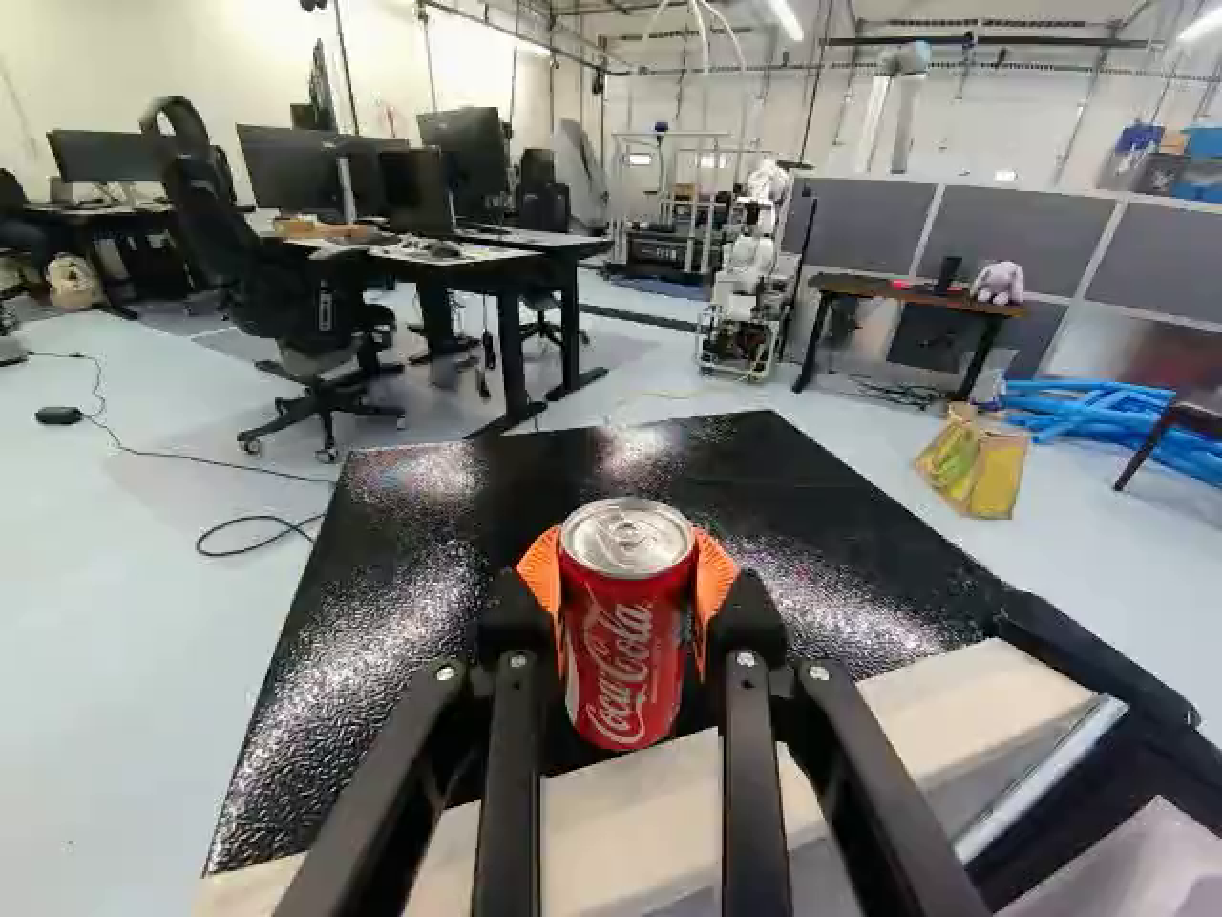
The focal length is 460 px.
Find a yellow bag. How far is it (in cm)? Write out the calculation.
Location: (974, 459)
Edges: (954, 504), (995, 427)
Size in the image = sqrt((995 - 954)^2 + (504 - 427)^2) = 87 px
Actual size ≈ 34.1 cm
Depth = focal length * actual size / size in the image = 460 * 34.1 / 87 = 180.3 cm
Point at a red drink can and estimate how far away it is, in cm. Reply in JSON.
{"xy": [625, 545], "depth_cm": 17.4}
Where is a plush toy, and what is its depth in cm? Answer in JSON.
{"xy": [999, 285], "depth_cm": 230.3}
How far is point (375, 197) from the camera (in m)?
2.28
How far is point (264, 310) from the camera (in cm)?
163.8
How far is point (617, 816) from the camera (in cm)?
19.1
